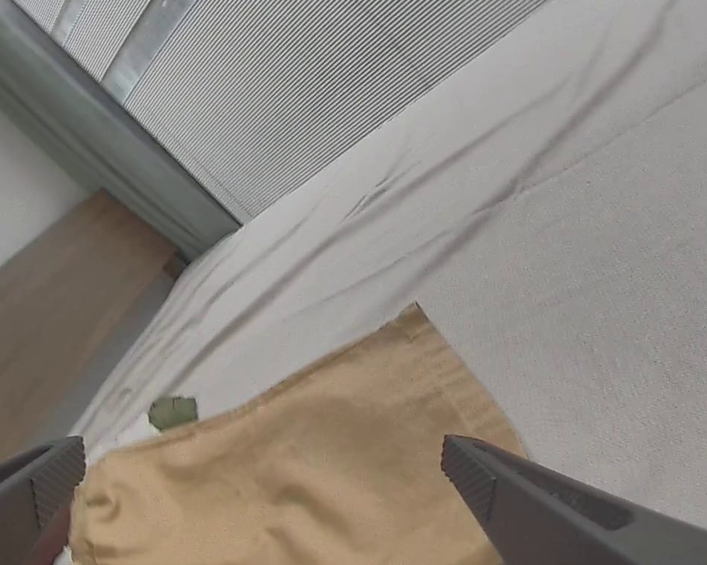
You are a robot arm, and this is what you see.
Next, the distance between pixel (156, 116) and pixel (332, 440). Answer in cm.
132.7 cm
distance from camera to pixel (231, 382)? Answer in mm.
496 mm
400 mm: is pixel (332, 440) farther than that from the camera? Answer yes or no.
No
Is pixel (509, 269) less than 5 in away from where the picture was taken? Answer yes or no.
No
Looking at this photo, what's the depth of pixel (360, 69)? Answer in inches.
40.7 in
